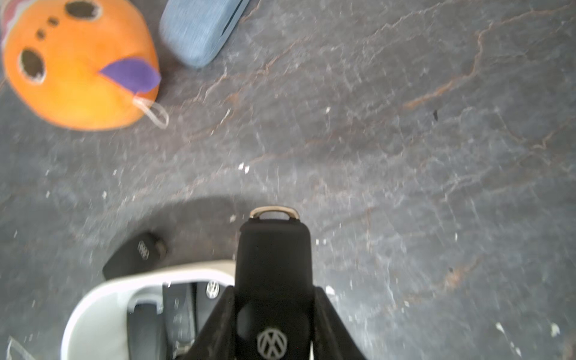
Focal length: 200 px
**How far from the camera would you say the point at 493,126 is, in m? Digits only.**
0.205

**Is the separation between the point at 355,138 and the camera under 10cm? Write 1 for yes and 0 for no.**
0

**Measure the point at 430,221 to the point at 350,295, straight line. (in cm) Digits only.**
10.7

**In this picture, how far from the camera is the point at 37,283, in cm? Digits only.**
23.1

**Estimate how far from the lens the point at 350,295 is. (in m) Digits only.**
0.205

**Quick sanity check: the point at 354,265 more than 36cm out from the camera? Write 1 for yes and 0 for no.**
0

